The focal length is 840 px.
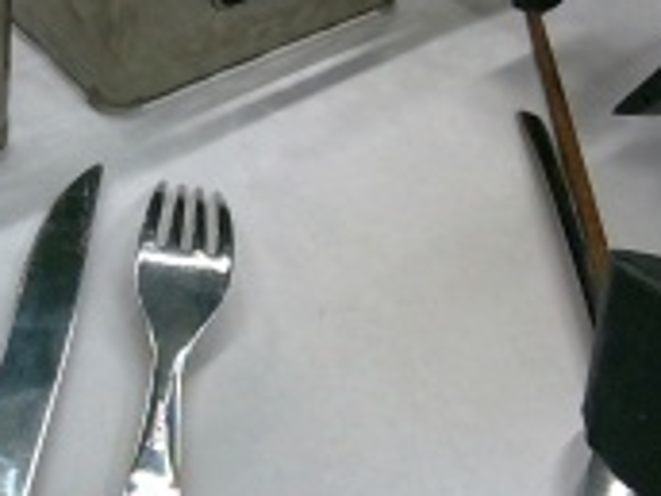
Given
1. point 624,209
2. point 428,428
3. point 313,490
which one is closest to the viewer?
point 313,490

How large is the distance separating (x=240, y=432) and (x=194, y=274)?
4.1cm

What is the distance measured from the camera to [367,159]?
281mm

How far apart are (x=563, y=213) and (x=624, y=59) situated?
116 mm

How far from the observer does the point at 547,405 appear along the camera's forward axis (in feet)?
0.767

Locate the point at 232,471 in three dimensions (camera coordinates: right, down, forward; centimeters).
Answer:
(-2.3, 5.2, 19.3)

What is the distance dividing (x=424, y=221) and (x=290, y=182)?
44 millimetres

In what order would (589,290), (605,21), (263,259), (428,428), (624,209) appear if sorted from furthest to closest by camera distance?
(605,21) > (624,209) > (589,290) > (263,259) > (428,428)

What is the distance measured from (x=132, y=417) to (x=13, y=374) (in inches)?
1.17

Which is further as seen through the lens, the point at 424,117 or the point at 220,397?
the point at 424,117

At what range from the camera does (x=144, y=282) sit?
0.674 ft

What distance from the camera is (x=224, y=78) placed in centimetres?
28.7

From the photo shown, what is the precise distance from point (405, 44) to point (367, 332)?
0.144 metres

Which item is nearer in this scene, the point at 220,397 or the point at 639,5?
the point at 220,397

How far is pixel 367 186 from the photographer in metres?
0.272

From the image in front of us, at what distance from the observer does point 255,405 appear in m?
0.207

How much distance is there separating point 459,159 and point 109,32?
126mm

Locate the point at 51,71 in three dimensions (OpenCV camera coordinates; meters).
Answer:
(-0.092, -0.058, 0.265)

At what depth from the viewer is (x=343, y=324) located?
23.1cm

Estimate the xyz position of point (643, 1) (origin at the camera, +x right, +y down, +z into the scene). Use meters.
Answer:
(0.143, -0.114, 0.410)

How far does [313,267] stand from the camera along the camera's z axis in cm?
24.2

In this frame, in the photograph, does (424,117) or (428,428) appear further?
(424,117)

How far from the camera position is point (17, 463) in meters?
0.174
